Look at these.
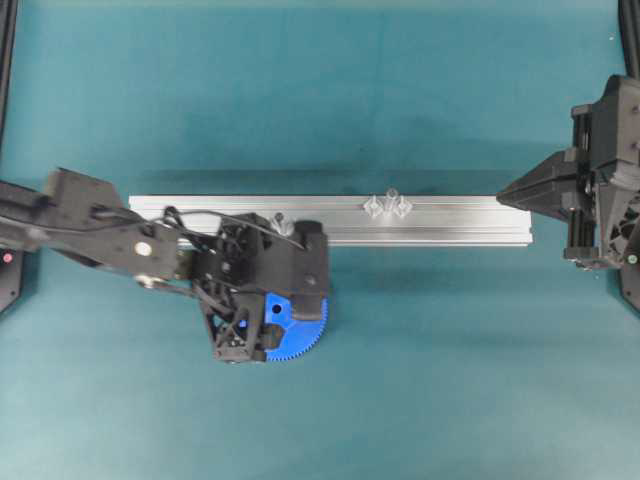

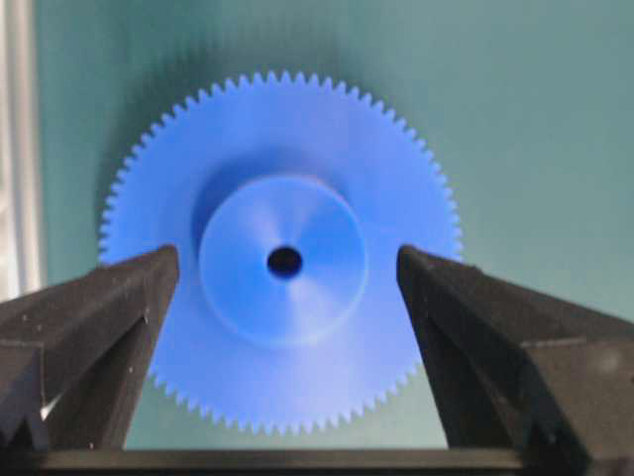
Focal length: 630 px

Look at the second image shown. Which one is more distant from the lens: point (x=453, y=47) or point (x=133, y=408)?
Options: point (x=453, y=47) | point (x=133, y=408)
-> point (x=453, y=47)
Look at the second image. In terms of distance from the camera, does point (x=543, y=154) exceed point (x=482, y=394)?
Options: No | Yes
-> Yes
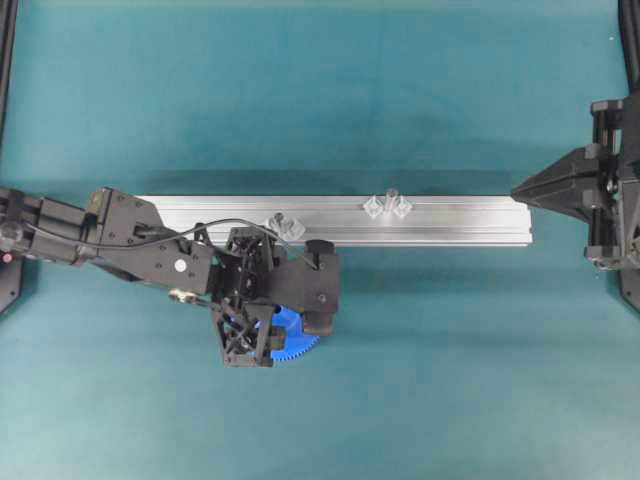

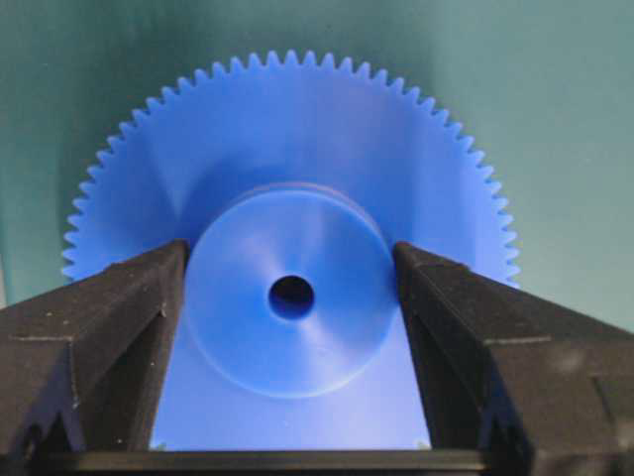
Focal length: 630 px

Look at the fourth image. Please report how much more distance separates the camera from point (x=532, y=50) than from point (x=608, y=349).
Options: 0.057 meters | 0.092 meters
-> 0.092 meters
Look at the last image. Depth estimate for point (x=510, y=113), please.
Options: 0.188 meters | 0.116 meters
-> 0.188 meters
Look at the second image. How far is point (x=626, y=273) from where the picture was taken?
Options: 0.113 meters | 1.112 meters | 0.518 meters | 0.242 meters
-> 0.242 meters
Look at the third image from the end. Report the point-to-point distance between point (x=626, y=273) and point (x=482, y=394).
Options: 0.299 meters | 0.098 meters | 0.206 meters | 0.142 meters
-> 0.142 meters
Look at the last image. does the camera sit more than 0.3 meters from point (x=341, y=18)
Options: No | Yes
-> No
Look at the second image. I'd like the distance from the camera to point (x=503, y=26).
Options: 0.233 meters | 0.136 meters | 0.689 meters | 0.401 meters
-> 0.233 meters
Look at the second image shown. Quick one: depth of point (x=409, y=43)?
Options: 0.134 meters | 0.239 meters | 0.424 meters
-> 0.239 meters
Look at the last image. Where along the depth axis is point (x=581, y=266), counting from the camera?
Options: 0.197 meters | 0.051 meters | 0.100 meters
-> 0.197 meters
